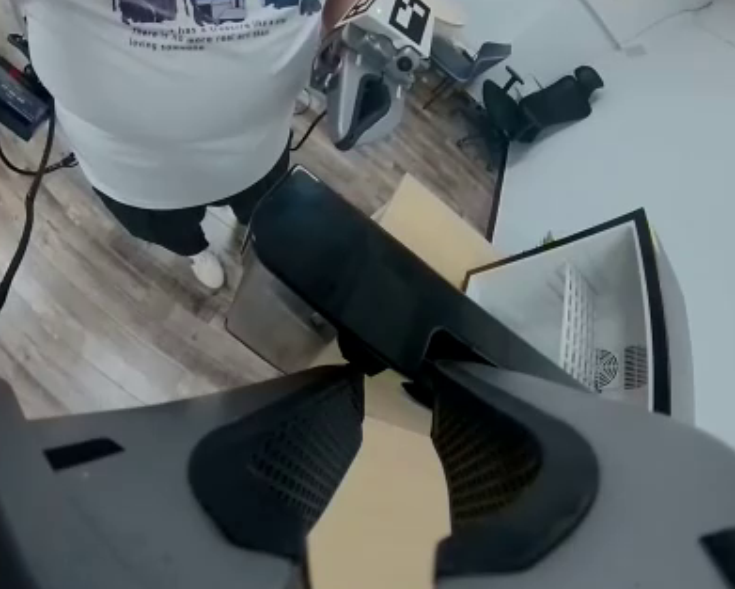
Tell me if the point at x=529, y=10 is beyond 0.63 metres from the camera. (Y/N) Y
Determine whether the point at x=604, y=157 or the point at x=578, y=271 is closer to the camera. That's the point at x=578, y=271.
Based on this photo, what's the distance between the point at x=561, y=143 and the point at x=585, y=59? That's roughly 0.87 metres.
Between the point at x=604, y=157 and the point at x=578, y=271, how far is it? About 1.46 metres, straight-line.
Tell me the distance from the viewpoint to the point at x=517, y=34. Around 1.53 metres.
